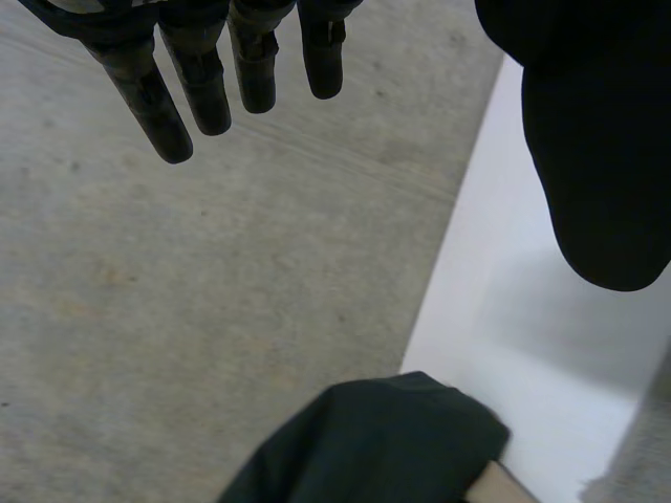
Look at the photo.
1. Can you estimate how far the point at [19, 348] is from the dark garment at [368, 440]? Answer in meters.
about 0.473 m
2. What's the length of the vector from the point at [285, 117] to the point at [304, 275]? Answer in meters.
about 0.212 m
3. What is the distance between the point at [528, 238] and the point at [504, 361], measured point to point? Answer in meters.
about 0.107 m
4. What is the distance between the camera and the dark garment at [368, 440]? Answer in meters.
about 0.295 m
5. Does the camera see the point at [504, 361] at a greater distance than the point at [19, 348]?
no
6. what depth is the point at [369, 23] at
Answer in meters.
about 0.562 m
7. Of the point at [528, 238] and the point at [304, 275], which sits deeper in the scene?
the point at [304, 275]
